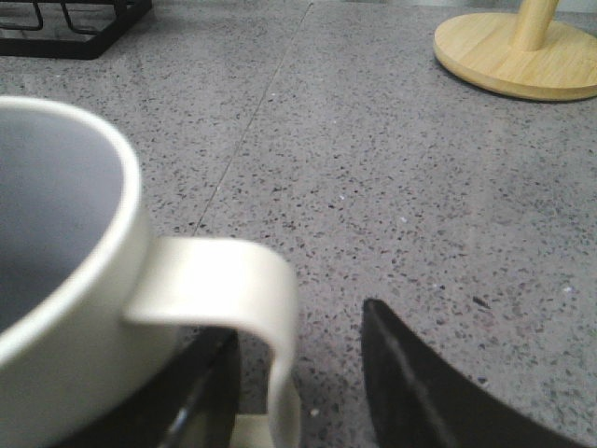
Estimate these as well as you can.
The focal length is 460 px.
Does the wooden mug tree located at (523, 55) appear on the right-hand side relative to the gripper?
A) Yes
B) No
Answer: A)
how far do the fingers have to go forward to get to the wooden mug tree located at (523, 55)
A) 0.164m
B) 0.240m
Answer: B)
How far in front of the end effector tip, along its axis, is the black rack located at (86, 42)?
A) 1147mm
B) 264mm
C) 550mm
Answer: B)
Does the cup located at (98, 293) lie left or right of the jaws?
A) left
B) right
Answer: A)
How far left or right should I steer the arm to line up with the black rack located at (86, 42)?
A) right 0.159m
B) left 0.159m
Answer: B)
